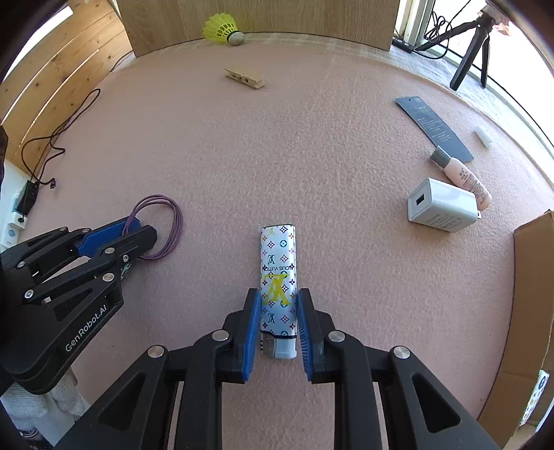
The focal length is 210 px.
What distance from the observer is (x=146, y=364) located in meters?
0.055

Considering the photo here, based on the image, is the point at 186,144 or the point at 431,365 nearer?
the point at 431,365

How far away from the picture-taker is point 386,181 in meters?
0.146

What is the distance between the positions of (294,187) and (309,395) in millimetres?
146

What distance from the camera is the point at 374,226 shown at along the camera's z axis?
0.455 feet

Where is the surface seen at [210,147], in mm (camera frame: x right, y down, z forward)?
(-59, -81, 167)

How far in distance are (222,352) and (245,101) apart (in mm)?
210

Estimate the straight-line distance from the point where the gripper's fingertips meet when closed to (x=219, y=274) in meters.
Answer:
0.044

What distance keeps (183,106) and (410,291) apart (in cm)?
28.0

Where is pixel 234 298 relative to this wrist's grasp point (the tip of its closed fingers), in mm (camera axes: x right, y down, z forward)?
(-29, 2, 5)

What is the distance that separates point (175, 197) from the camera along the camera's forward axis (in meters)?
0.157

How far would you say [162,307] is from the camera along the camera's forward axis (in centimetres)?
13.6

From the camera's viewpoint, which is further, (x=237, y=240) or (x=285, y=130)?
(x=285, y=130)

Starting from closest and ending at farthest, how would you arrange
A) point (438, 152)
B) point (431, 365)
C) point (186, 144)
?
point (431, 365)
point (438, 152)
point (186, 144)

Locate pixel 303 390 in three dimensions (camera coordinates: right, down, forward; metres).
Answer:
(0.017, 0.099, 0.115)

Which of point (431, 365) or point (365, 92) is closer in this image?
point (431, 365)

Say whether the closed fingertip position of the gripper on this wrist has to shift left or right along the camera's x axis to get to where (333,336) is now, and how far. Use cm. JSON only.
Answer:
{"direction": "right", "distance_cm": 2.1}

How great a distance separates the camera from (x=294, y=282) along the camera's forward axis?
118mm

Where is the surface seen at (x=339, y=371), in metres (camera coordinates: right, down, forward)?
(0.021, 0.045, 0.061)

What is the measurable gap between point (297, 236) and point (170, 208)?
0.336 ft

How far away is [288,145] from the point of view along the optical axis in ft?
0.526

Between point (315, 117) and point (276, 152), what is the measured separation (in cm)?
5.4

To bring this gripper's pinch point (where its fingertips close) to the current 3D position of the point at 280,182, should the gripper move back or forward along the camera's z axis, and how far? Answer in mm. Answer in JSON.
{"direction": "forward", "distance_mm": 23}

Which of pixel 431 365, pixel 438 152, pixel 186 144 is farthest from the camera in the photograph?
pixel 186 144

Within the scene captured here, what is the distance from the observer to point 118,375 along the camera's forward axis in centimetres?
12.1

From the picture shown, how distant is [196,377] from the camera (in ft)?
0.179

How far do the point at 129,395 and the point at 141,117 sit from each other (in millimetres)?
283
